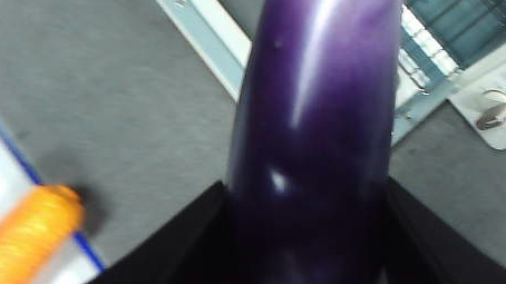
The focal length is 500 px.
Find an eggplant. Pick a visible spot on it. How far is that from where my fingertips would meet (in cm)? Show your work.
Where the fingertips would meet: pixel (304, 195), depth ≈ 12.3 cm
Eggplant: pixel (320, 121), depth ≈ 9.1 cm
Ahead = object depth - fingertip depth = 9.1 - 12.3 = -3.2 cm
Right of the fingertips ≈ 0.3 cm
Down from the fingertips ≈ -2.1 cm
Total distance = sqrt(ahead^2 + right^2 + down^2) = sqrt((-3.2)^2 + 0.3^2 + (-2.1)^2) = 3.8 cm
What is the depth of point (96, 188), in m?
0.400
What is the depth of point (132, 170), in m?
0.410
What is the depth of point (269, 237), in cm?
9.3
